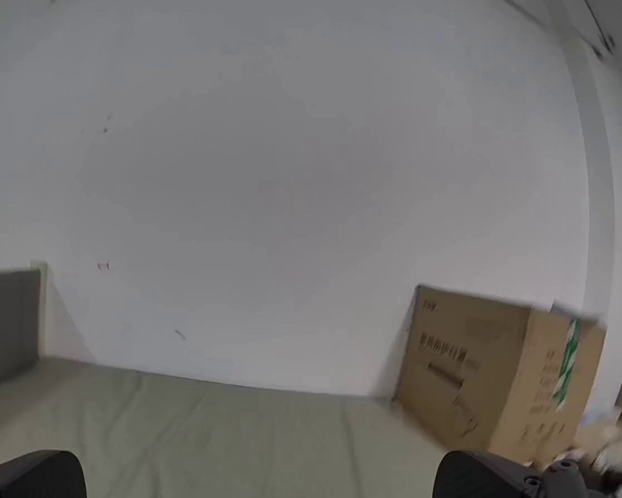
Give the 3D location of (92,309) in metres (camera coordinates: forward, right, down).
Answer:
(0.977, -0.810, 0.202)

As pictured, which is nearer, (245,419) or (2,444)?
(2,444)

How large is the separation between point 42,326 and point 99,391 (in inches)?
17.61

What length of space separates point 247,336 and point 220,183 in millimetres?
576

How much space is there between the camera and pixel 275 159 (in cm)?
117.7

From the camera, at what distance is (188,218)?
1088 millimetres

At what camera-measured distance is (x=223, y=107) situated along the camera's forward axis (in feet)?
3.728

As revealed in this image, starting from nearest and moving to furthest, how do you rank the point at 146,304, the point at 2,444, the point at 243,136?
1. the point at 2,444
2. the point at 146,304
3. the point at 243,136

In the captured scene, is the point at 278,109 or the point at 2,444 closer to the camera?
the point at 2,444

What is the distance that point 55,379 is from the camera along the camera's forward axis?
2.392ft

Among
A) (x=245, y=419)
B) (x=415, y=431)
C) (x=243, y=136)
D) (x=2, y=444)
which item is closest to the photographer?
(x=2, y=444)

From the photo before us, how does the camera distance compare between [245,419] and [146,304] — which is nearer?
[245,419]

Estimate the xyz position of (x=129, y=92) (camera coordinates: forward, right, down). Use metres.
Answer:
(1.044, -0.679, -0.659)

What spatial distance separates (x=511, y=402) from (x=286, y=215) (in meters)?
0.959

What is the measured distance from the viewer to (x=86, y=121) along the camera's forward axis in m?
0.996

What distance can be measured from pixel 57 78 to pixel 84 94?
0.196 meters

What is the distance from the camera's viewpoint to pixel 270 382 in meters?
1.136

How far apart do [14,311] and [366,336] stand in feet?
4.315

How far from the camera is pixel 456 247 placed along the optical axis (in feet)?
4.484

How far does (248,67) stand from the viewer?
1167 millimetres

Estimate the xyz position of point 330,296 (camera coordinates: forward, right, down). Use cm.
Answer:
(121.0, 7.7, 18.1)

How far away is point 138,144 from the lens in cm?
104.9

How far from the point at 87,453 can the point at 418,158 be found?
60.17 inches
